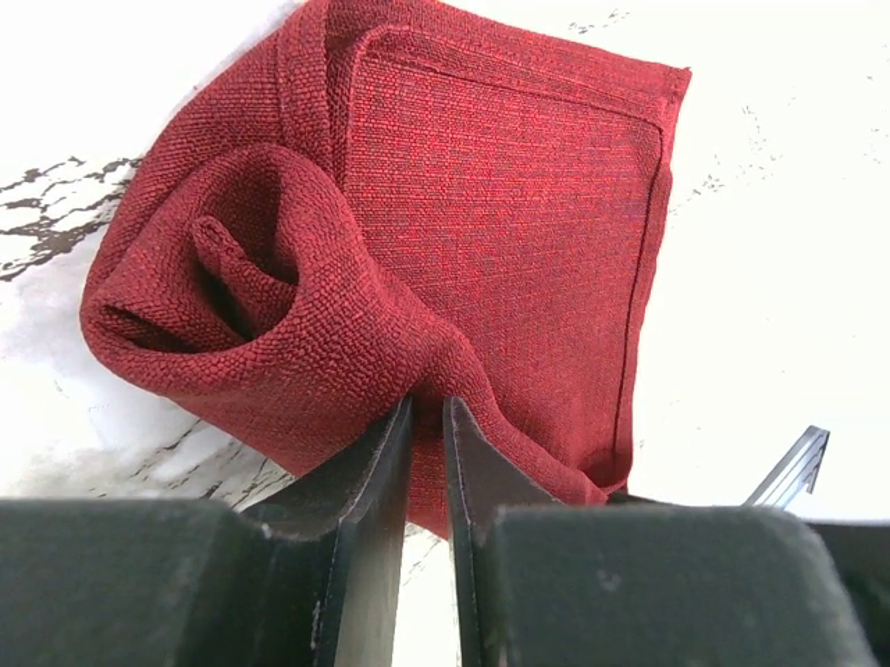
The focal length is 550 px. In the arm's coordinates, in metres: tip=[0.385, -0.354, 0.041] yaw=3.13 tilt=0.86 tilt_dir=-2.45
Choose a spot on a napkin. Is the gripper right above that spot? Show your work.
Napkin: at (487, 209)
Where the gripper would land: (425, 408)
Gap right in the picture ~ 0.040 m
Gap up in the picture ~ 0.048 m
Picture right, in the arm's axes = (cos(yaw), sin(yaw)) = (cos(3.13), sin(3.13)) = (-1.000, 0.012)
Picture up, in the arm's axes = (-sin(yaw), cos(yaw)) = (-0.012, -1.000)
Move = gap right * picture right + gap up * picture up = 0.040 * (-1.000, 0.012) + 0.048 * (-0.012, -1.000) = (-0.041, -0.048) m
New position = tip + move = (0.385, -0.354) + (-0.041, -0.048) = (0.344, -0.402) m
Distance to move = sqrt((-0.041)**2 + (-0.048)**2) = 0.063 m
Lined up (within 0.02 m)? 0.063 >= 0.02, so no
